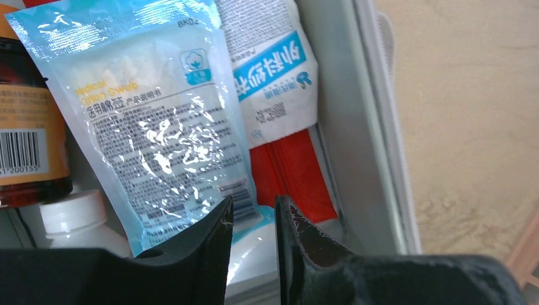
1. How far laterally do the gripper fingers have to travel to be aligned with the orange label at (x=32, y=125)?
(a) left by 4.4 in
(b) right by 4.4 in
a
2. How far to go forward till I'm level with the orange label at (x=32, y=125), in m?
0.020 m
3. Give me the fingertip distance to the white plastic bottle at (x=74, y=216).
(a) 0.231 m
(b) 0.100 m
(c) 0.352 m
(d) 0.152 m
b
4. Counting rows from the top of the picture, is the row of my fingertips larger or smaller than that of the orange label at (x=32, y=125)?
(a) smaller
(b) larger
b
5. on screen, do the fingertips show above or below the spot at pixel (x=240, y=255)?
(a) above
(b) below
a
